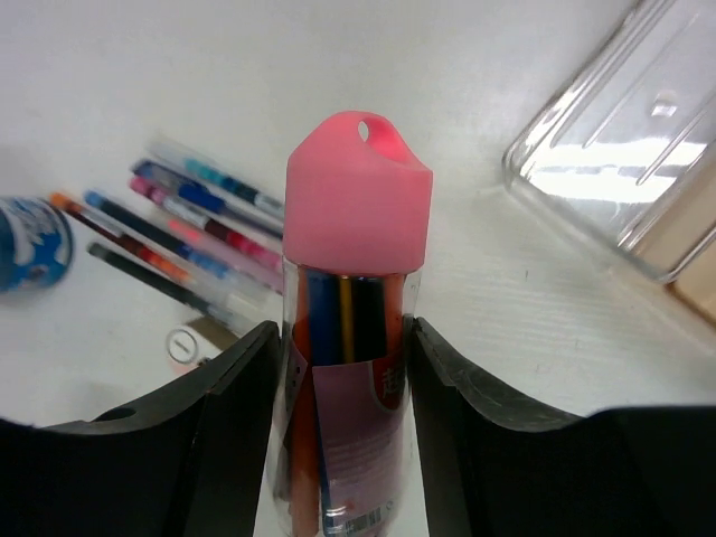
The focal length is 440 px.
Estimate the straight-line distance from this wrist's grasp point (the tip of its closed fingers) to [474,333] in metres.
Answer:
0.12

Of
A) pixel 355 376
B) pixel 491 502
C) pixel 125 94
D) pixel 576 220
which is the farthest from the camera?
pixel 125 94

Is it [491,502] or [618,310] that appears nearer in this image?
[491,502]

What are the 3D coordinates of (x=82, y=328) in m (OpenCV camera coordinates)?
(-0.192, 0.039, 0.302)

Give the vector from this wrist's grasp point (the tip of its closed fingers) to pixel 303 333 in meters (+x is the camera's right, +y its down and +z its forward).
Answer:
(-0.010, -0.002, -0.029)

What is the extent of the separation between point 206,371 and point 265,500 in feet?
0.75

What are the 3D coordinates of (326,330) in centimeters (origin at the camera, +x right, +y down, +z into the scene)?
(-0.9, 1.6, 11.7)

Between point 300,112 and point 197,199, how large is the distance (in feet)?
0.27

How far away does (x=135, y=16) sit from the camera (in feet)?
0.90

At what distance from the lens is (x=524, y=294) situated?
244 mm

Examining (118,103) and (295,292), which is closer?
(295,292)

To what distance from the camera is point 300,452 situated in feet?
0.41

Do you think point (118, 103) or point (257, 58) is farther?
point (118, 103)

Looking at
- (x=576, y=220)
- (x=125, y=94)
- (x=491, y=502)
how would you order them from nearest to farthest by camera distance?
(x=491, y=502) → (x=576, y=220) → (x=125, y=94)

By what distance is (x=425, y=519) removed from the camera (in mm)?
268

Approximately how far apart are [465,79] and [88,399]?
1.055ft

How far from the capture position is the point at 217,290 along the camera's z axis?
10.87 inches

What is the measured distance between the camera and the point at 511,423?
62 mm

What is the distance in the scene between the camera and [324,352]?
118 mm

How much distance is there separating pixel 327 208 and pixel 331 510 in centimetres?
8.6

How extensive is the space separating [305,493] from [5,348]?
12.10 inches

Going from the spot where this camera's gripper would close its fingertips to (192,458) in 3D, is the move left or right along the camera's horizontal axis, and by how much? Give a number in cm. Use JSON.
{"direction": "left", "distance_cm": 2.2}

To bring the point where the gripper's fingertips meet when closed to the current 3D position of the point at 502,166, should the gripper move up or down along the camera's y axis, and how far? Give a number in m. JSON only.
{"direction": "up", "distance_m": 0.077}

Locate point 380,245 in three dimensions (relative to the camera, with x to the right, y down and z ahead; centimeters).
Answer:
(0.5, -0.7, 11.4)

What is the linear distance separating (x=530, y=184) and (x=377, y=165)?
0.511 ft

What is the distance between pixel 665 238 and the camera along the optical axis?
224 mm

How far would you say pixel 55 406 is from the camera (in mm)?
313
